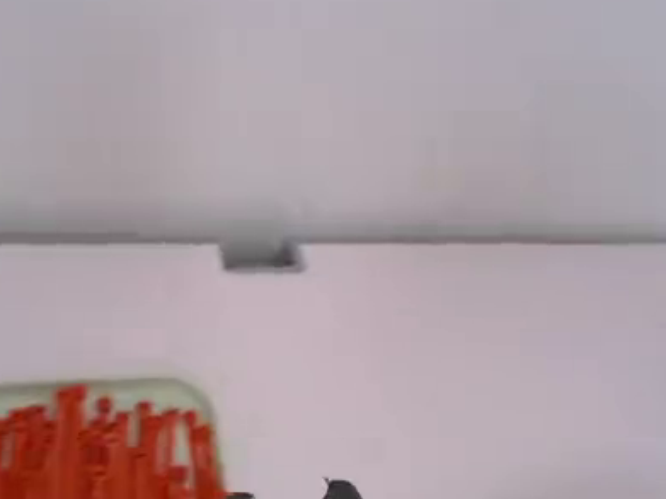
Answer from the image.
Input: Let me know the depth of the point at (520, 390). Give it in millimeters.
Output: 511 mm
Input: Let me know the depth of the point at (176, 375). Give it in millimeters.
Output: 434 mm
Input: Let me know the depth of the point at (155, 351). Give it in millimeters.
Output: 441 mm
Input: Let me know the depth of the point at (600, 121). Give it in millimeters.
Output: 568 mm
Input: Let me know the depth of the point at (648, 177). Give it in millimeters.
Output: 644 mm
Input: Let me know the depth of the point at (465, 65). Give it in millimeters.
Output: 486 mm
